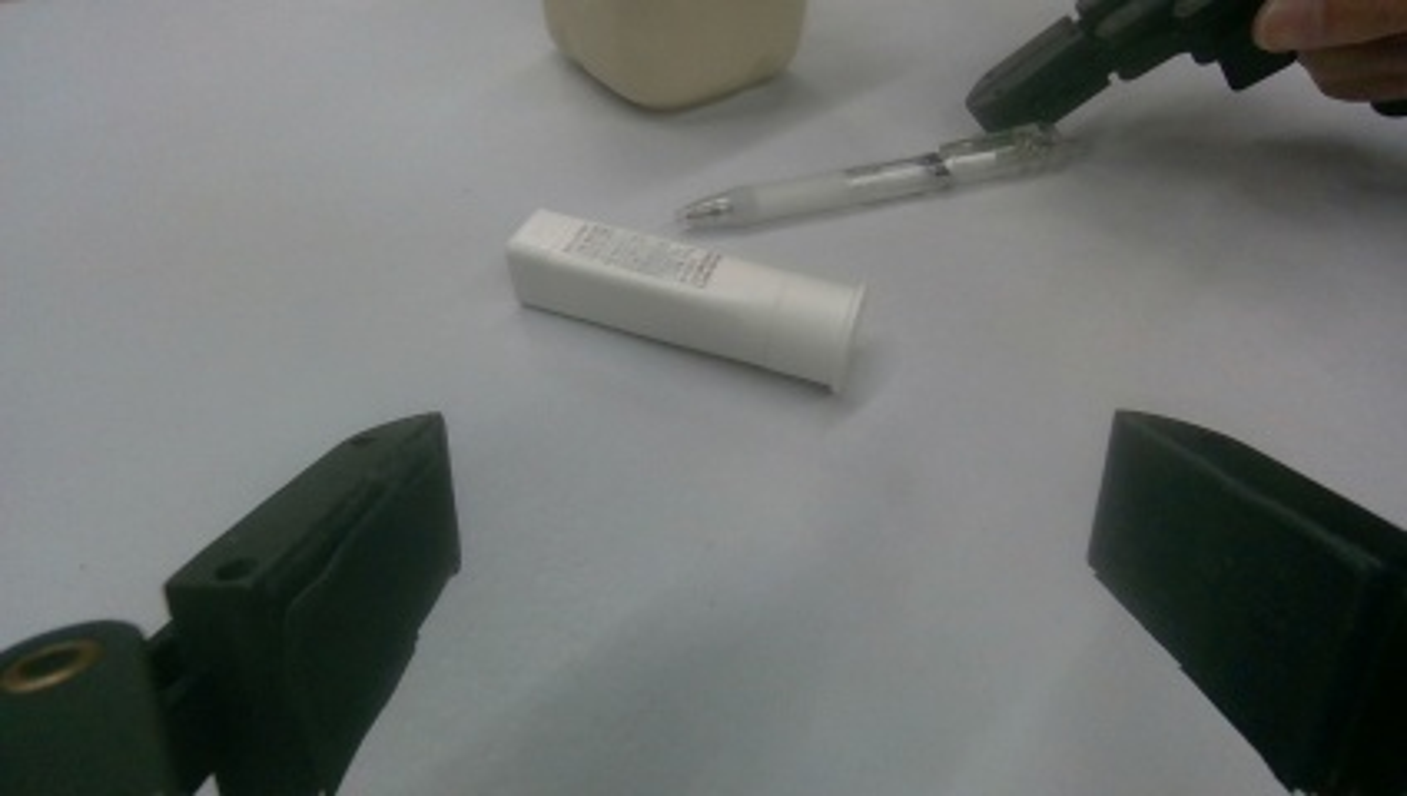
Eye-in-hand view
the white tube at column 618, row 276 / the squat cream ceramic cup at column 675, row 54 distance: 11 centimetres.
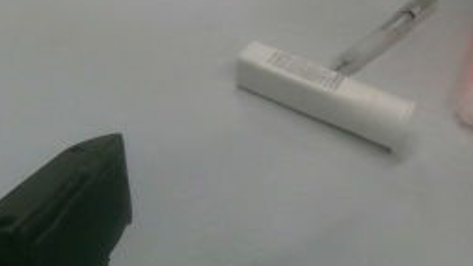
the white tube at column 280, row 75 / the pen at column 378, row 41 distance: 10 centimetres.
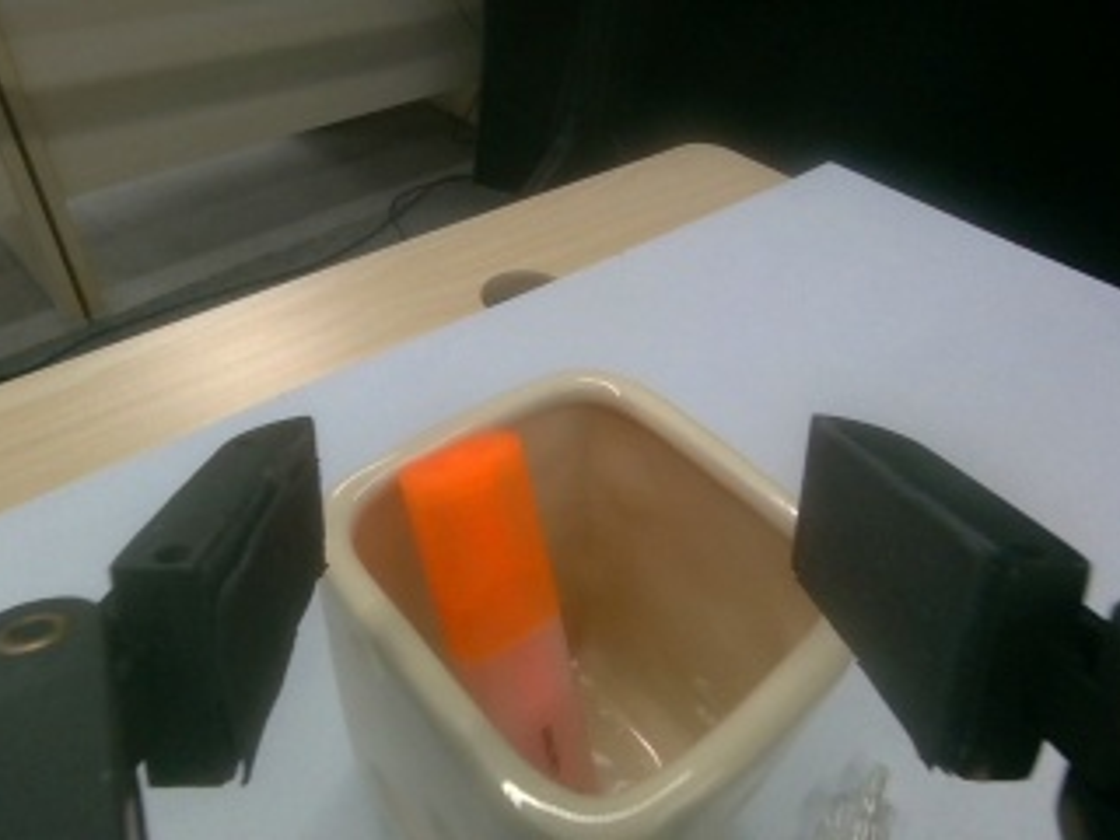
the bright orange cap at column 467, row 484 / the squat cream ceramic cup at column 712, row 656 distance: 8 centimetres.
